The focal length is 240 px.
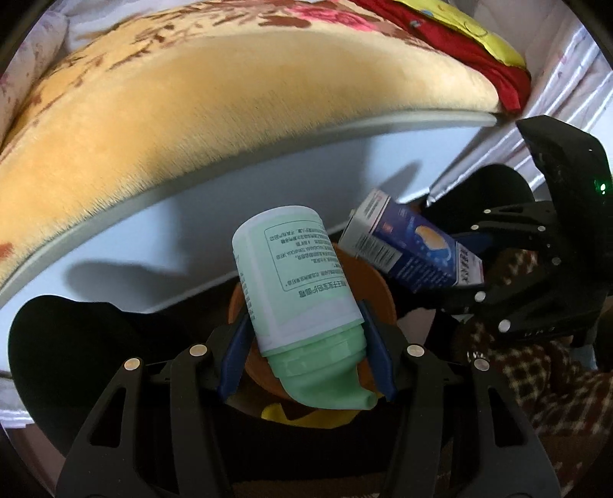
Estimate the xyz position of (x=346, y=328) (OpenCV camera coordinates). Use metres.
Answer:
(0.014, 0.029, 0.082)

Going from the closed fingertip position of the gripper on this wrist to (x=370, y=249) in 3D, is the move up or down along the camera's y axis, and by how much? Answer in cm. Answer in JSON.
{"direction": "up", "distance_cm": 3.4}

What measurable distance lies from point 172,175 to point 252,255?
101 mm

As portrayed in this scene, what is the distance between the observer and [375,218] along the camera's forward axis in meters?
0.150

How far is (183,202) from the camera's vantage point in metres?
0.215

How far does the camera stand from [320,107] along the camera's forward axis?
162mm

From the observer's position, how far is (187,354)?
7.0cm

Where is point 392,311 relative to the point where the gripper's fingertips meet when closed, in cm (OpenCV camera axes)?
(12.7, 5.9, 20.0)

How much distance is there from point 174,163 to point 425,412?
181mm

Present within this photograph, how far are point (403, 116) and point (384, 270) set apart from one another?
7.39 inches

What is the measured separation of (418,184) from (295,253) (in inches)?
24.57

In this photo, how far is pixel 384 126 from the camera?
0.228 metres

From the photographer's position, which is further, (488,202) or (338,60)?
(488,202)

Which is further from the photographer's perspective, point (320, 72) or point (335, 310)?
point (320, 72)

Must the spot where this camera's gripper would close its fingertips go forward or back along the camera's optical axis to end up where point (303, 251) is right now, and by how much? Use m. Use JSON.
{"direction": "back", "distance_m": 0.038}

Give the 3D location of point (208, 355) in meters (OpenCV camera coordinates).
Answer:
(-0.035, 0.037, 0.071)

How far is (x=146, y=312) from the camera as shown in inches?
16.18

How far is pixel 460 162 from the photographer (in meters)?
0.537

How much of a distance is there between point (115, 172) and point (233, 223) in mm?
204

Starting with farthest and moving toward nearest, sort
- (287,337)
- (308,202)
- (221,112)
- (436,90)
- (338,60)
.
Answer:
(308,202) > (436,90) > (338,60) > (221,112) > (287,337)

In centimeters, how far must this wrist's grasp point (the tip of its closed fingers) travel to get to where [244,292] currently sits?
4.5

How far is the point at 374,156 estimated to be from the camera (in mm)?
336

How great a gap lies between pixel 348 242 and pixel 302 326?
0.088 m

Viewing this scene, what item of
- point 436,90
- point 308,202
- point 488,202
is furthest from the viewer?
point 308,202

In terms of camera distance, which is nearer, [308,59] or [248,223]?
[248,223]

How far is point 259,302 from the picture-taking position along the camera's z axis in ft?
0.291

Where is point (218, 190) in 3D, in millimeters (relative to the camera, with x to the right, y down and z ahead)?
(-95, -61, 232)
